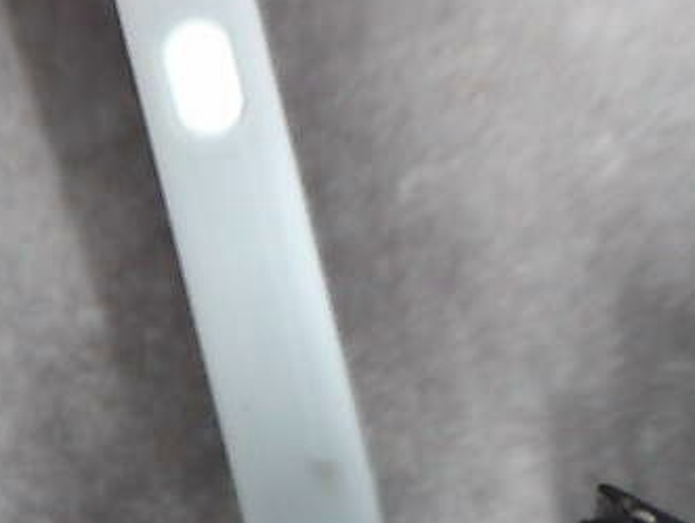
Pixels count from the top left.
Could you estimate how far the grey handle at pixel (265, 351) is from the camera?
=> The depth is 13.0 centimetres.
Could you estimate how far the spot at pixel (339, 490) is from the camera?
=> The depth is 12.8 centimetres.
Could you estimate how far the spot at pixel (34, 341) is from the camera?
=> The depth is 14.4 centimetres.
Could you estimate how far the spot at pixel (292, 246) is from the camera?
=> The depth is 13.1 centimetres.
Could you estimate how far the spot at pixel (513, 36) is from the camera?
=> The depth is 16.1 centimetres.
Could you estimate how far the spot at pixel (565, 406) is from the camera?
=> The depth is 15.0 centimetres.
